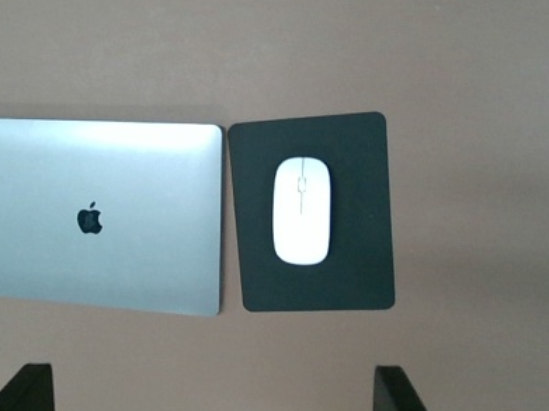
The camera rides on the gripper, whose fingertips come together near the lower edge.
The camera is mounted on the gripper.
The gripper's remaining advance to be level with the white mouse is 395 mm.
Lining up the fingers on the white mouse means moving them 67 mm to the right and 40 mm up.
